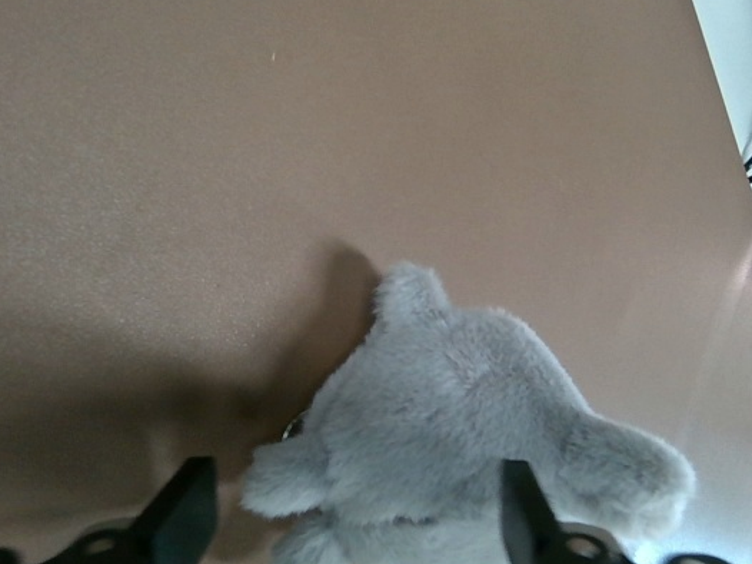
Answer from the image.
[request] Describe the move, relative to the hand, that would put the fingertips at the small grey plush toy. Answer in a sentence.
[reply] You'd move 2.7 cm right, 3.2 cm up and 0.2 cm forward.
